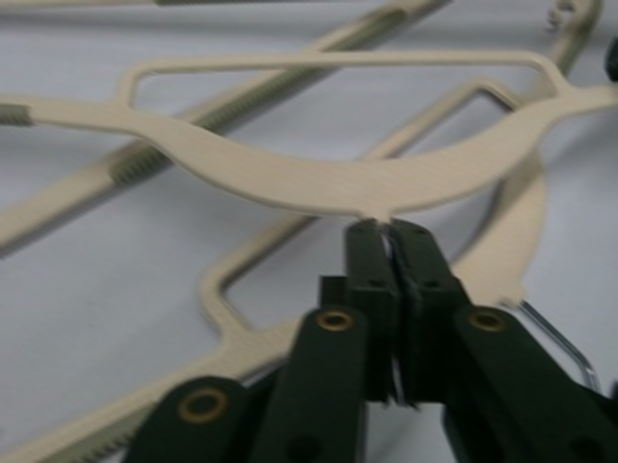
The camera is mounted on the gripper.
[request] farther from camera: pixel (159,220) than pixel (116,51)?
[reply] no
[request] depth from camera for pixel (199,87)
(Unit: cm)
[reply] 17.6 centimeters
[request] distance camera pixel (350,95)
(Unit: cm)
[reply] 17.7 centimeters
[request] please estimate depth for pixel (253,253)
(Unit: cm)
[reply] 14.0 centimeters
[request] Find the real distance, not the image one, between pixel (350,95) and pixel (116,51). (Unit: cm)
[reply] 10.1 centimeters
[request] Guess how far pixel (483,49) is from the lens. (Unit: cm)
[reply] 19.5 centimeters
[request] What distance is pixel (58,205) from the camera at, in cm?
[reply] 14.6 centimeters
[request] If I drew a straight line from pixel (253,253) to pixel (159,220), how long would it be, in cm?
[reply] 3.5 centimeters
